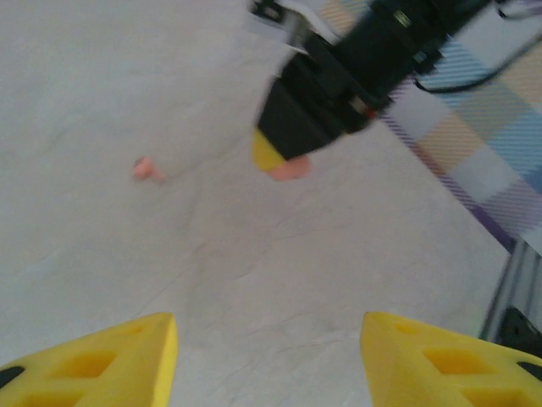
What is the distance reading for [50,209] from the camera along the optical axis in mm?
273

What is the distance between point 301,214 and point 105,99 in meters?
0.257

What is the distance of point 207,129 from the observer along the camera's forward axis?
1.350ft

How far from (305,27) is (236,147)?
188 mm

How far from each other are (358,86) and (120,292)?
9.09 inches

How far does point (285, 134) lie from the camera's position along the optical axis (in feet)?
0.789

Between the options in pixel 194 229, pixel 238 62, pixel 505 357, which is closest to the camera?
pixel 505 357

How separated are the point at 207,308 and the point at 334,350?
0.424 ft

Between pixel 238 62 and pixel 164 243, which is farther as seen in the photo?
pixel 238 62

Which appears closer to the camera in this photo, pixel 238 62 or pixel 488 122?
pixel 238 62

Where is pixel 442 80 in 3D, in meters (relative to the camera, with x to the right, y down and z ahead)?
(0.333, -0.233, 0.623)

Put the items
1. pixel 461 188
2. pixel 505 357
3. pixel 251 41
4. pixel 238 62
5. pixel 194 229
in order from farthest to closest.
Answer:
pixel 461 188, pixel 251 41, pixel 238 62, pixel 194 229, pixel 505 357

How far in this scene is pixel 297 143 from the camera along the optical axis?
23.9cm

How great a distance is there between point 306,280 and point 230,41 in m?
0.426

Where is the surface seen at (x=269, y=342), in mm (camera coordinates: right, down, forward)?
(3, 121, 292)

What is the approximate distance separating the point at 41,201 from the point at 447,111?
669 mm

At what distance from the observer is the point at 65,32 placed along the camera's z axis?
39.9 centimetres

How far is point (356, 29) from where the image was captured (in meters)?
0.222

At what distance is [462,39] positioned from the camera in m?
0.580

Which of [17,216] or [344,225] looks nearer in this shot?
[17,216]

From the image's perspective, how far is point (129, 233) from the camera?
0.291 m

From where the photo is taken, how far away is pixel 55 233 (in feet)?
0.866

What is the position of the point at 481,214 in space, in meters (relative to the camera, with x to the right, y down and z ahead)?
(0.429, 0.019, 0.657)
